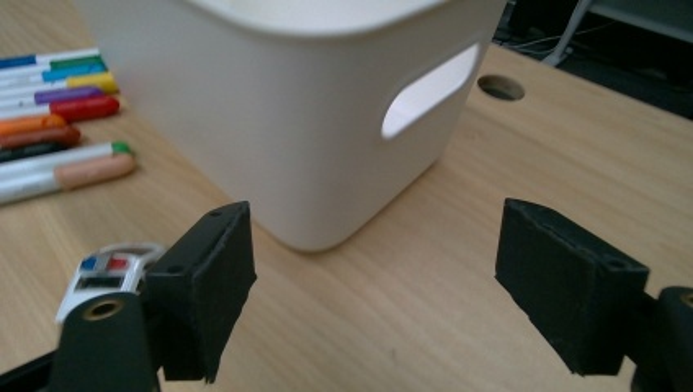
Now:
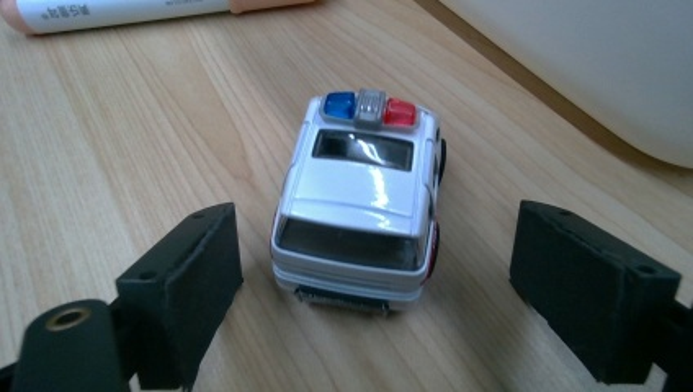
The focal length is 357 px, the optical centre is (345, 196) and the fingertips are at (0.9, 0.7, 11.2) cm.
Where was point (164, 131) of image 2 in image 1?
[10, 278]
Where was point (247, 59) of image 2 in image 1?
[74, 221]
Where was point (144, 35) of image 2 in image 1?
out of view
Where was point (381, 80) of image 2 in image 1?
[161, 224]
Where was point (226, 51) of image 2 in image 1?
[59, 217]
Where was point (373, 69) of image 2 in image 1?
[157, 216]
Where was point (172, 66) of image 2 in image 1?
[19, 232]
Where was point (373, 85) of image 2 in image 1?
[156, 229]
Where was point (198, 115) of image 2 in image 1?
[37, 264]
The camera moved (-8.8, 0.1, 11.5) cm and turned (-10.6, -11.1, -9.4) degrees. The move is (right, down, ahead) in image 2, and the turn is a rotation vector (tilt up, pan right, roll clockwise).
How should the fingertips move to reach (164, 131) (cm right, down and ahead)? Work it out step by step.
In image 1: (10, 278)
Lens distortion: small
Corrected for the turn = (10, 278) rotated by (10.6, 11.1, 9.4) degrees = (121, 162)
Shift in x = 121 − 164 = -43 px
Pixels from centre = 121 − 345 = -224 px
Depth = (focal length × move right − pixels from centre × move ahead) ÷ shift = (357 × (-8.8) − (-224) × 11.5) ÷ (-43) = (-3141.6 − (-2576)) ÷ (-43) = -565.6 ÷ (-43) = 13.2 cm
Right of the camera = (x − centre x) × depth ÷ focal length = (164 − 345) × 13.2 ÷ 357 = -6.7 cm
Down from the camera = (y − centre y) × depth ÷ focal length = (131 − 196) × 13.2 ÷ 357 = -2.4 cm
Offset = (right, down, depth) − fingertips = (-6.7, -2.4, 13.2) − (0.9, 0.7, 11.2) = (-7.6, -3.1, 2.0) cm
Between the fingers? no
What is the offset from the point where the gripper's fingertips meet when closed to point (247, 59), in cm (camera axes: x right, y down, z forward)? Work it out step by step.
In image 1: (74, 221)
Lens distortion: small
Corrected for the turn = (74, 221) rotated by (10.6, 11.1, 9.4) degrees = (172, 121)
Shift in x = 172 − 247 = -75 px
Pixels from centre = 172 − 345 = -173 px
Depth = (focal length × move right − pixels from centre × move ahead) ÷ shift = (357 × (-8.8) − (-173) × 11.5) ÷ (-75) = (-3141.6 − (-1989.5)) ÷ (-75) = -1152.1 ÷ (-75) = 15.4 cm
Right of the camera = (x − centre x) × depth ÷ focal length = (247 − 345) × 15.4 ÷ 357 = -4.2 cm
Down from the camera = (y − centre y) × depth ÷ focal length = (59 − 196) × 15.4 ÷ 357 = -5.9 cm
Offset = (right, down, depth) − fingertips = (-4.2, -5.9, 15.4) − (0.9, 0.7, 11.2) = (-5.1, -6.6, 4.2) cm
Between the fingers? no
